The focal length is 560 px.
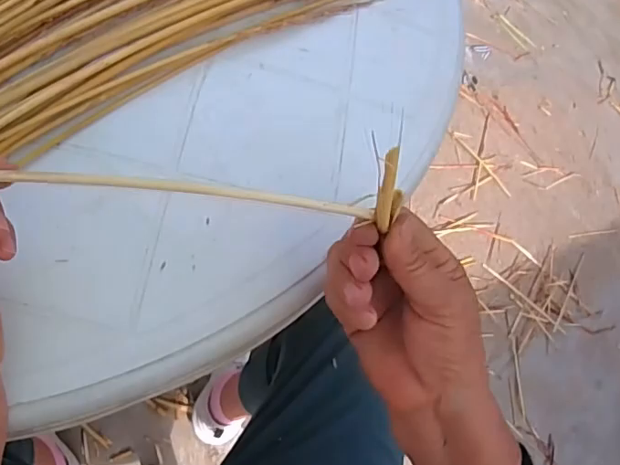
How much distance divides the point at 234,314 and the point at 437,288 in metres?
0.11

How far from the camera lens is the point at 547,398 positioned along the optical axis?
121.8 centimetres

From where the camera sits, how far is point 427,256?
0.950 ft

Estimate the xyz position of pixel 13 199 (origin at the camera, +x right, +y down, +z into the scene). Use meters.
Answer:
(-0.163, -0.023, 0.282)

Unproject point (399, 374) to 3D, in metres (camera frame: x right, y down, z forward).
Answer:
(0.049, 0.074, 0.292)

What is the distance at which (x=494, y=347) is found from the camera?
1.21 m

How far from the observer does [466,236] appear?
1.29 m

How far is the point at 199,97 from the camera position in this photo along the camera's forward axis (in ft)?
1.15

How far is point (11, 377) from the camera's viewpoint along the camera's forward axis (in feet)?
0.82

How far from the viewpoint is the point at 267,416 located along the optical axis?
1.668 ft

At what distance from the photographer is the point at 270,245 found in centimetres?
32.9

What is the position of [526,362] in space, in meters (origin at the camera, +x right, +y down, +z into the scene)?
(0.522, 0.286, 1.239)

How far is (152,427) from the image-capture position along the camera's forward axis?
0.90 meters
